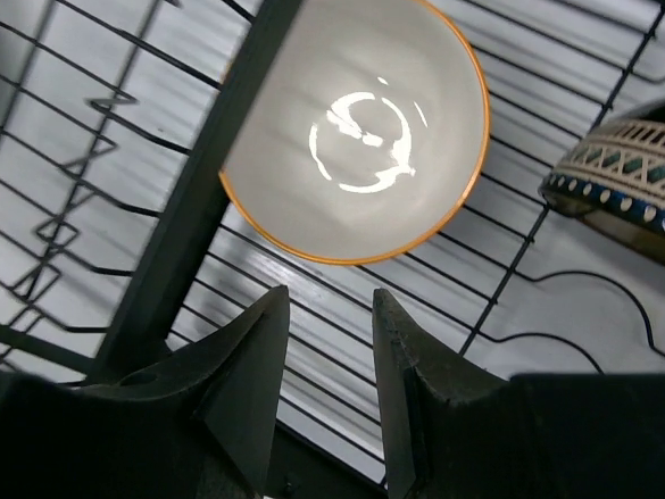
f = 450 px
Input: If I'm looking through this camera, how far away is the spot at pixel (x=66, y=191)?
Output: 0.305 meters.
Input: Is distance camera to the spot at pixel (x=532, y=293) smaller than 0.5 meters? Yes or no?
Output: Yes.
